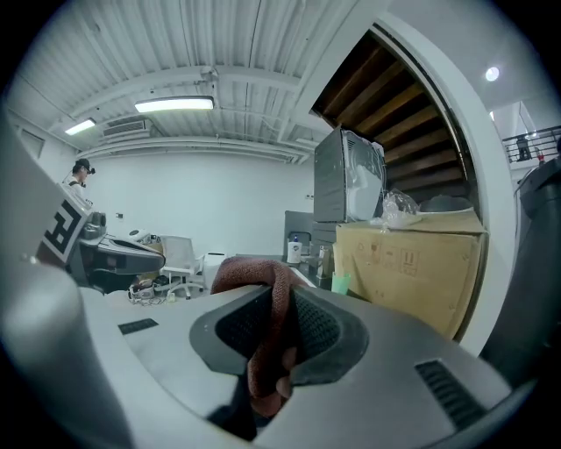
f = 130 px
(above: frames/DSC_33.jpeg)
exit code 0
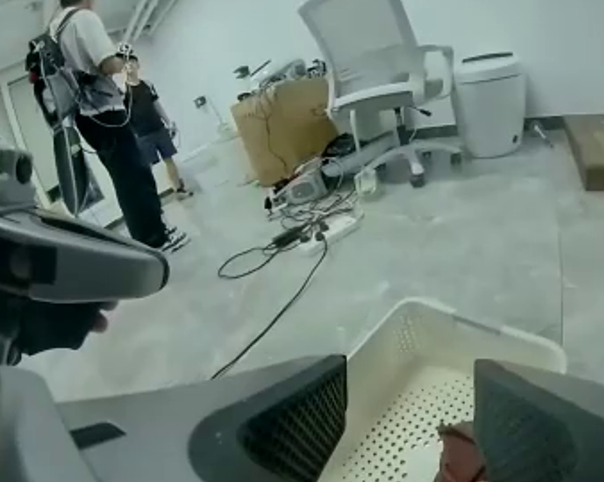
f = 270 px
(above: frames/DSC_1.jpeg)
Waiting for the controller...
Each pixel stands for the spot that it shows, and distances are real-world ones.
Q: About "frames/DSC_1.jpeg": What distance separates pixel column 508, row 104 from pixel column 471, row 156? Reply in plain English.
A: About 0.34 metres, straight-line.
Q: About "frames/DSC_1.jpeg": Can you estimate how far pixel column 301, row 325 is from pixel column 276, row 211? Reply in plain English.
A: approx 0.81 metres
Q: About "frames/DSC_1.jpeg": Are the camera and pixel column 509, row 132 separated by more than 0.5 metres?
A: yes
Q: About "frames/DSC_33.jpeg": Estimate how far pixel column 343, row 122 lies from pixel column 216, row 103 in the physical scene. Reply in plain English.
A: 1.71 metres
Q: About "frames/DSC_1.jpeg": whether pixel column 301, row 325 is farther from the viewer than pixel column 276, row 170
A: no
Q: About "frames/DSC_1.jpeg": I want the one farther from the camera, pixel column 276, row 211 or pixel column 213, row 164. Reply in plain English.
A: Pixel column 213, row 164 sits farther back.
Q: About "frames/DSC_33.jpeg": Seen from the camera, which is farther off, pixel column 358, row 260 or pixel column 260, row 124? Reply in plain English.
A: Pixel column 260, row 124, it's more distant.
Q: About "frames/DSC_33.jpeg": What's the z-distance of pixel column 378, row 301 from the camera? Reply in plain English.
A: Its depth is about 0.34 metres.
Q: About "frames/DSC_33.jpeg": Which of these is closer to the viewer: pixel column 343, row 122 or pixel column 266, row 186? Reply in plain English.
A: Pixel column 343, row 122 is the nearer one.
